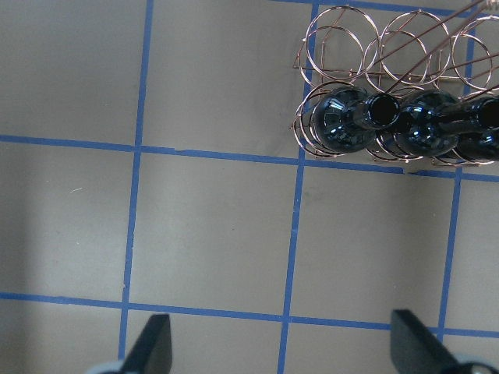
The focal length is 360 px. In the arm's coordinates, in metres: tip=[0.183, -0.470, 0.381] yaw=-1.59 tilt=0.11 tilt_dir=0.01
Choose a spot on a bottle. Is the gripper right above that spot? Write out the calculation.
Bottle: pixel (347, 116)
Spot straight below the gripper: (261, 229)
Error right in the image: about 0.079 m
Error up in the image: about 0.128 m
Image right, in the arm's axes = (cos(yaw), sin(yaw)) = (cos(-1.59), sin(-1.59)) = (-0.019, -1.000)
Image up, in the arm's axes = (-sin(yaw), cos(yaw)) = (1.000, -0.019)
Move = error right * image right + error up * image up = 0.079 * (-0.019, -1.000) + 0.128 * (1.000, -0.019) = (0.126, -0.081) m
New position = tip + move = (0.183, -0.470) + (0.126, -0.081) = (0.309, -0.551) m
Distance to move = sqrt(0.126^2 + (-0.081)^2) = 0.150 m
Lined up (within 0.02 m)? 0.150 >= 0.02, so no
